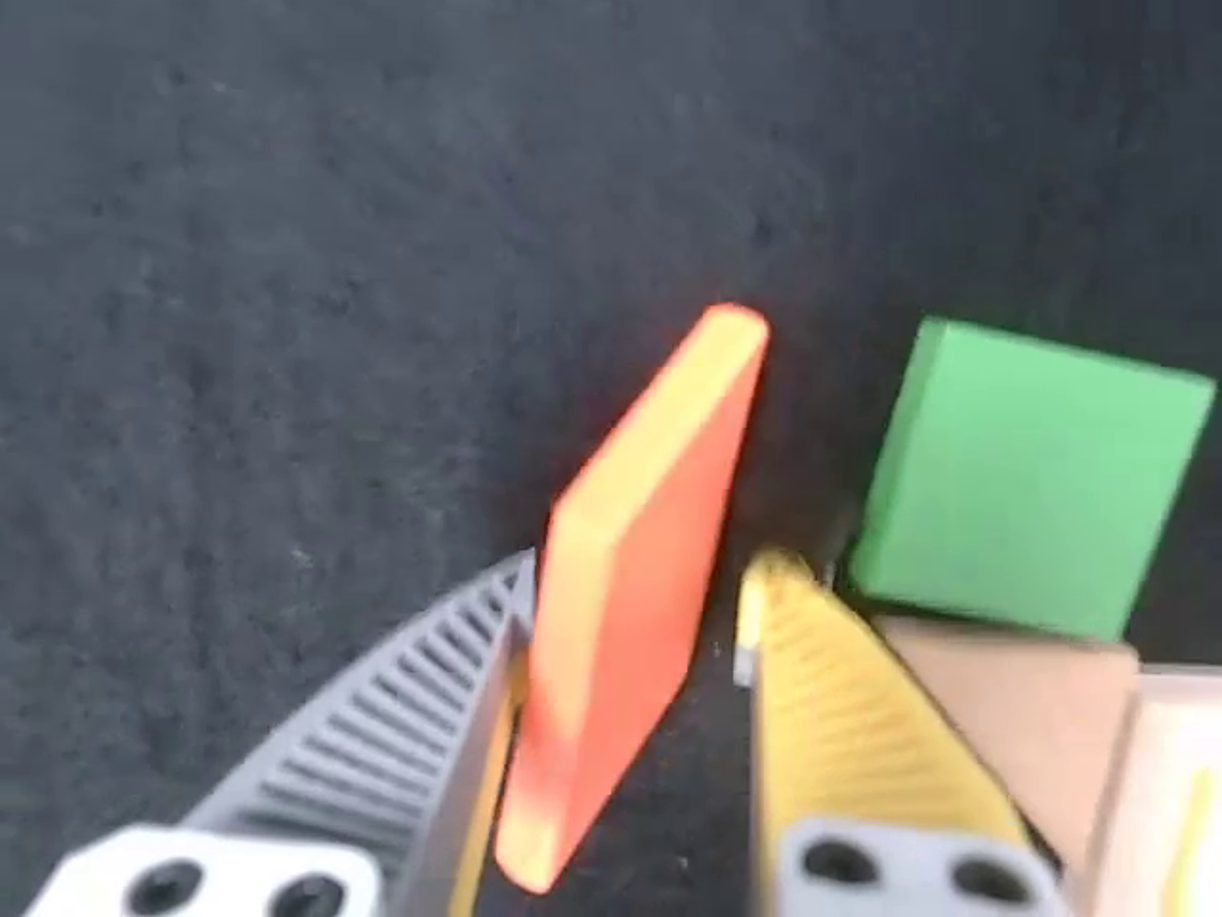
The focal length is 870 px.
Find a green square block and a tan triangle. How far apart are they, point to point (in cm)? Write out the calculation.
Green square block: at (1033, 463), depth ~ 10.3 cm
Tan triangle: at (1037, 705), depth ~ 11.1 cm
Difference in the image plane ~ 3.1 cm
Depth difference = 11.1 - 10.3 = 0.8 cm
Straight-line distance = sqrt(difference in the image plane**2 + depth difference**2) = sqrt(3.1**2 + 0.8**2) = 3.2 cm
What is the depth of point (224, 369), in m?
0.120
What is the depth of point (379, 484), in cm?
12.4
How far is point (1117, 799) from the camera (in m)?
0.113
